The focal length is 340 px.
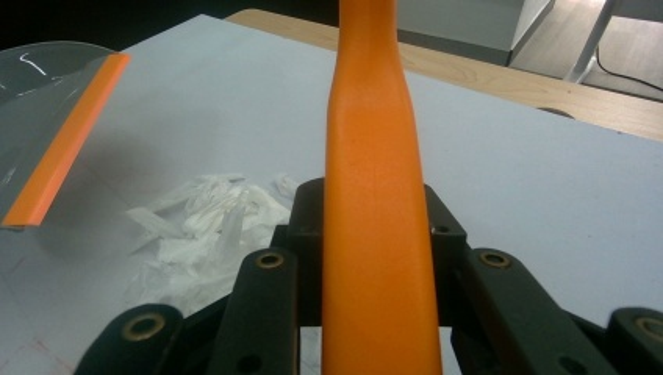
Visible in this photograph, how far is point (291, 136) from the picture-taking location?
1.071 ft

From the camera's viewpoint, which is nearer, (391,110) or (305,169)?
(391,110)

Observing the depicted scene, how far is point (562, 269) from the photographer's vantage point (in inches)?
8.28

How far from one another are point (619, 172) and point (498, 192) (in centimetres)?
9.7

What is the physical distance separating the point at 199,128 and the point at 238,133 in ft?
0.15

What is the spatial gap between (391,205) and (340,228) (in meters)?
0.01

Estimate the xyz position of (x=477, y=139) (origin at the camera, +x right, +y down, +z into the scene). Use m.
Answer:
(0.129, -0.042, 0.299)

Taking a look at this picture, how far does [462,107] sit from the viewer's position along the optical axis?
33.3cm

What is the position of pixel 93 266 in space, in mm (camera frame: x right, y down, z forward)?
(-171, 57, 243)

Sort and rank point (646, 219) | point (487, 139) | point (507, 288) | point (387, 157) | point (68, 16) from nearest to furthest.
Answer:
point (507, 288) → point (387, 157) → point (646, 219) → point (487, 139) → point (68, 16)

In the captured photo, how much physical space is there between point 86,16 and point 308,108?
40.9cm

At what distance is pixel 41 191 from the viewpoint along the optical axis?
17.3cm

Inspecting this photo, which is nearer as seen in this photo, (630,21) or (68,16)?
(68,16)

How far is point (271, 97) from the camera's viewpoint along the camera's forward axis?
0.38m

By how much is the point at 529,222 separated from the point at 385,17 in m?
0.20

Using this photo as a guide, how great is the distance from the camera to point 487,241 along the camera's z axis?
23.0 centimetres

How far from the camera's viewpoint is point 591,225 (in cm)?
23.0

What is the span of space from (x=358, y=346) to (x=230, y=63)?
0.44m

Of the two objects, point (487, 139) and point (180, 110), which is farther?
point (180, 110)

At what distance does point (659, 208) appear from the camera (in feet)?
0.77

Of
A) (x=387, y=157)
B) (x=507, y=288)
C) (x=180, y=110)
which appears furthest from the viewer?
(x=180, y=110)

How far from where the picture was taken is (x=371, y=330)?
6.4 centimetres

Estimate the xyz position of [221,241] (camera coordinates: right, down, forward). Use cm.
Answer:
(-6.5, 3.2, 20.1)
